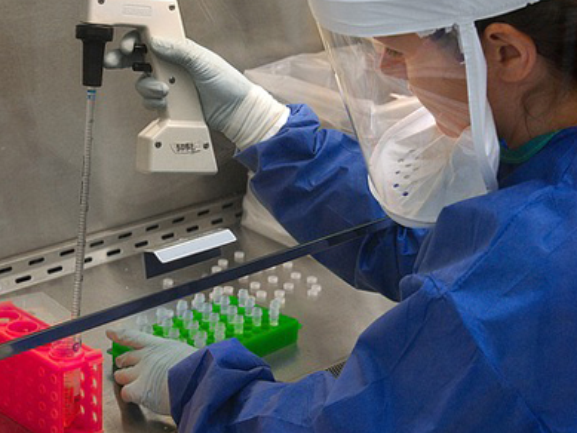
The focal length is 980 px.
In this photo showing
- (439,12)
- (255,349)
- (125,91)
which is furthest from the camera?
(255,349)

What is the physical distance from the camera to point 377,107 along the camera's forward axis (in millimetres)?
1344

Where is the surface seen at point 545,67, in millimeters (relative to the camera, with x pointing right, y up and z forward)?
(318, 185, 1200)

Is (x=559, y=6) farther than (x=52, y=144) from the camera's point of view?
No

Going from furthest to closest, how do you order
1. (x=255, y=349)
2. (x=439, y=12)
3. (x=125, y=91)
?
(x=255, y=349) → (x=125, y=91) → (x=439, y=12)

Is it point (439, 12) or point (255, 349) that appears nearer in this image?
point (439, 12)

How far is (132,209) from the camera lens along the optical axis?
1.45 m

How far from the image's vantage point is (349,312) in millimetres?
1778

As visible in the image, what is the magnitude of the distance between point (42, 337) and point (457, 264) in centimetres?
49

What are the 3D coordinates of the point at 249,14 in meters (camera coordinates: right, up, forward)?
(-0.07, 0.35, 1.69)

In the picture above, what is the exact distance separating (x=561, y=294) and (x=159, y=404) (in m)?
0.66

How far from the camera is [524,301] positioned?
1.11 m

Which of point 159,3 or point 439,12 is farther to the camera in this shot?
point 159,3

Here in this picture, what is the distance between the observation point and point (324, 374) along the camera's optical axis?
51.9 inches

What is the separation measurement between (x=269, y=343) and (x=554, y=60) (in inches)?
29.6

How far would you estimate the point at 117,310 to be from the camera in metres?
1.24

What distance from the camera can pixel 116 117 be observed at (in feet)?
4.54

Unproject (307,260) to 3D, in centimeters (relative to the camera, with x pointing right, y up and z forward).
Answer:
(3, -7, 165)

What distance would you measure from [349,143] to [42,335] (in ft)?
2.15

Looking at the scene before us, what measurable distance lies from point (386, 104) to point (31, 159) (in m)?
0.54

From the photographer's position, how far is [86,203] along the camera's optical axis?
1438 mm

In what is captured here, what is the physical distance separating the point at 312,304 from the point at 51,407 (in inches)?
21.5

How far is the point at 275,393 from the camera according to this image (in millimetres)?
1329
